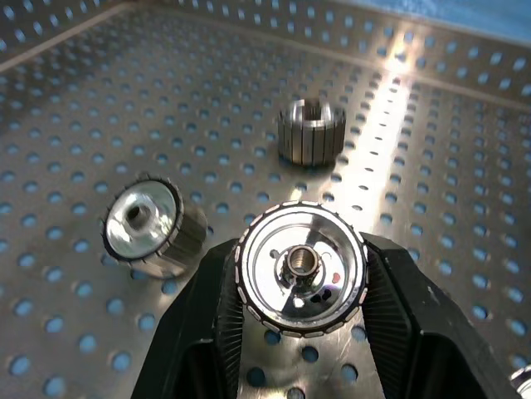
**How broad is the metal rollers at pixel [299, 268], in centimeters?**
3.6

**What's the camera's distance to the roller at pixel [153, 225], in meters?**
0.128

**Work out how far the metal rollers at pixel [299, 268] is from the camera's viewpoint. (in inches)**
3.7

